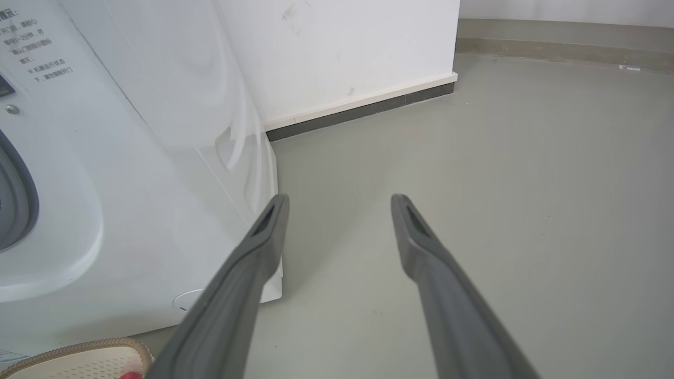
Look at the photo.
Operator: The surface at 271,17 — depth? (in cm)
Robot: 70.3 centimetres or so.
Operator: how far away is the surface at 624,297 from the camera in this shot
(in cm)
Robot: The depth is 42.3 centimetres.
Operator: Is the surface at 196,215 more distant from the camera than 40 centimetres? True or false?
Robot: false
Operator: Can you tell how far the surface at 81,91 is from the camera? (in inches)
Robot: Around 7.7 inches.
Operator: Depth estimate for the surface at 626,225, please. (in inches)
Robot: The camera is 20.0 inches from the surface at 626,225.
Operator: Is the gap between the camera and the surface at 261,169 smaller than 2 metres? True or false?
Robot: true
